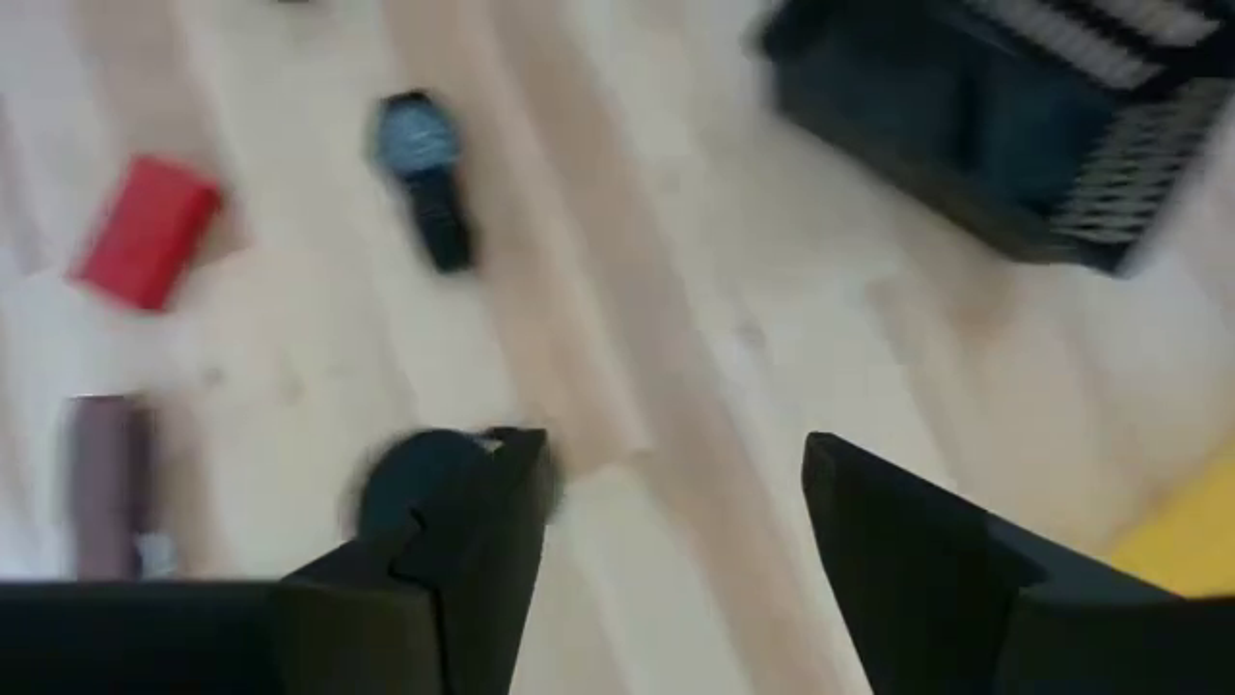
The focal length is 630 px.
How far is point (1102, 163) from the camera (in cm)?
25.4
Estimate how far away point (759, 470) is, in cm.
26.0
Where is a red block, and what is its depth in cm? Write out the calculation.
Position in the image: (168, 201)
Edges: (115, 296), (185, 167)
Size in the image = sqrt((185 - 115)^2 + (296 - 167)^2) = 147 px
True size: about 6.1 cm
Depth = focal length * true size / size in the image = 630 * 6.1 / 147 = 26.1 cm
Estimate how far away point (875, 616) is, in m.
0.082
